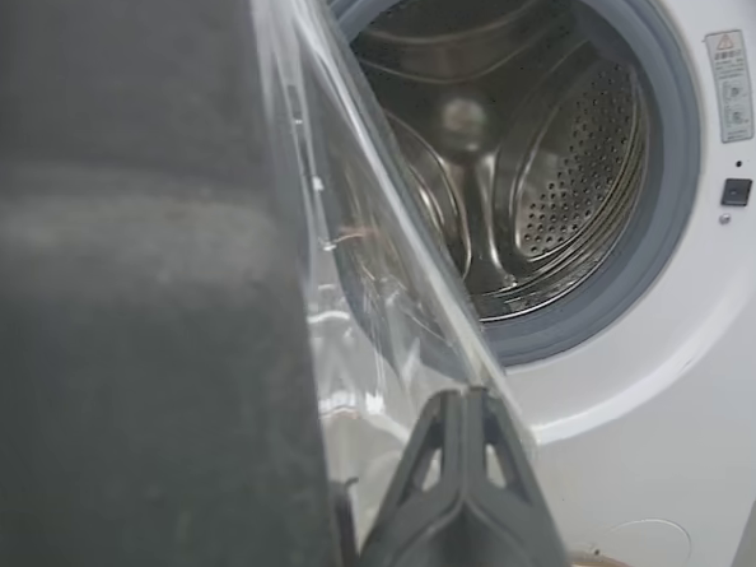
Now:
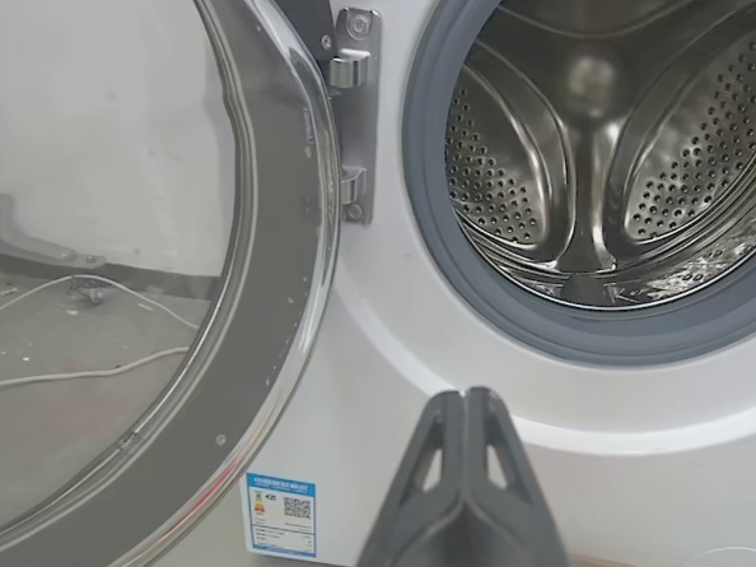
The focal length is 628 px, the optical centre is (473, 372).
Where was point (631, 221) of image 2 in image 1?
[522, 240]
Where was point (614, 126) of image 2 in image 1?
[490, 157]
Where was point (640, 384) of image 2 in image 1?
[524, 380]
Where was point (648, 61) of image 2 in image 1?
[511, 96]
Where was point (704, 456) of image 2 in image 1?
[592, 439]
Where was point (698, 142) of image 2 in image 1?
[569, 163]
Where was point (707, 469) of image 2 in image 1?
[597, 450]
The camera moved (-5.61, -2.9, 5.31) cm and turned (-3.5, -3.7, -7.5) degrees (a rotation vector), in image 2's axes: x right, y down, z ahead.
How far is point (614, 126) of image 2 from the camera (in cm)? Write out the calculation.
Same point in image 1: (490, 157)
Lens distortion: small
With the camera's turn undone = (490, 157) rotated by (3.5, 3.7, 7.5) degrees = (563, 119)
Shift in x = 563 − 614 = -51 px
Pixels from centre = 563 − 473 = 90 px
Depth = (focal length × move right − pixels from centre × move ahead) / shift = (628 × (-5.61) − 90 × 5.31) / (-51) = (-3523.08 − 477.9) / (-51) = -4000.98 / (-51) = 78.5 cm
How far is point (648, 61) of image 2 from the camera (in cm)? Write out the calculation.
Same point in image 1: (511, 96)
Lens distortion: small
With the camera's turn undone = (511, 96) rotated by (3.5, 3.7, 7.5) degrees = (593, 57)
Shift in x = 593 − 648 = -55 px
Pixels from centre = 593 − 473 = 120 px
Depth = (focal length × move right − pixels from centre × move ahead) / shift = (628 × (-5.61) − 120 × 5.31) / (-55) = (-3523.08 − 637.2) / (-55) = -4160.28 / (-55) = 75.6 cm
